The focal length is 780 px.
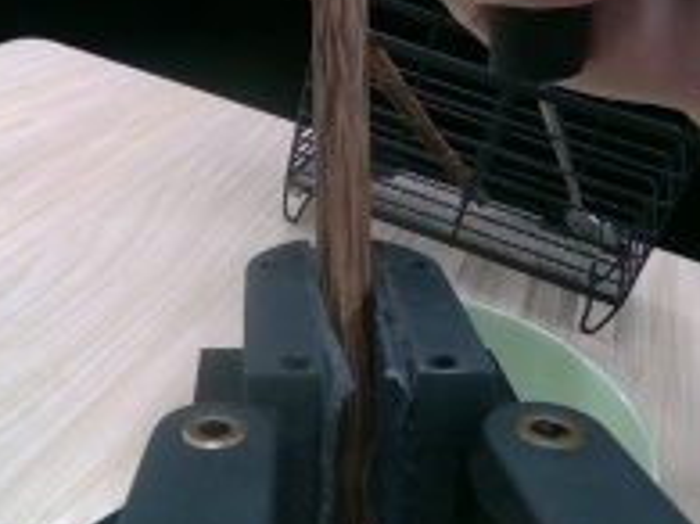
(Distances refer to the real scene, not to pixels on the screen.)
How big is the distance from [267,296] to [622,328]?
1.369 ft

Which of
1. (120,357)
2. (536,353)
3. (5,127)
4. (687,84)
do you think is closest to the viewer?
(687,84)

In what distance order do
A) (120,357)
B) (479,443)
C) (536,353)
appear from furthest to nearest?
1. (120,357)
2. (536,353)
3. (479,443)

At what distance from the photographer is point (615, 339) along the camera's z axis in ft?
1.528

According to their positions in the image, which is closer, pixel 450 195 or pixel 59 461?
pixel 59 461

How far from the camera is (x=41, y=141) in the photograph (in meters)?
0.499

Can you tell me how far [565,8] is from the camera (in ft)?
0.632

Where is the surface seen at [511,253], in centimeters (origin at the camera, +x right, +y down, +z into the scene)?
(9.9, -0.6, 50.0)

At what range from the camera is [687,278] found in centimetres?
55.5

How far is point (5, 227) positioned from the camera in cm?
40.7

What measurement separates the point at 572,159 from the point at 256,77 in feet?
2.697

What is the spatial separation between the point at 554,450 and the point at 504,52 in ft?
0.491

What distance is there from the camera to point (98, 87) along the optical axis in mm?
596

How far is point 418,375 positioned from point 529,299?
0.406 metres

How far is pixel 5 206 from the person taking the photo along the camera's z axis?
425 millimetres

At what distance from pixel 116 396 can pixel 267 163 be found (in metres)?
0.262

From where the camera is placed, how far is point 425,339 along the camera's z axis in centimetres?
8.7

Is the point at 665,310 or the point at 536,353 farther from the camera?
the point at 665,310

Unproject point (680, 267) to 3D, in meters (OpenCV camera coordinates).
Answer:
(0.227, 0.004, 0.567)

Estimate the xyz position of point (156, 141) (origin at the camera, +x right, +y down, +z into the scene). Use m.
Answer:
(-0.138, -0.085, 0.539)

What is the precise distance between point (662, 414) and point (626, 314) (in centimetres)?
9.0

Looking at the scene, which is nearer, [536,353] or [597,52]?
[597,52]

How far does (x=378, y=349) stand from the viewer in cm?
9.1
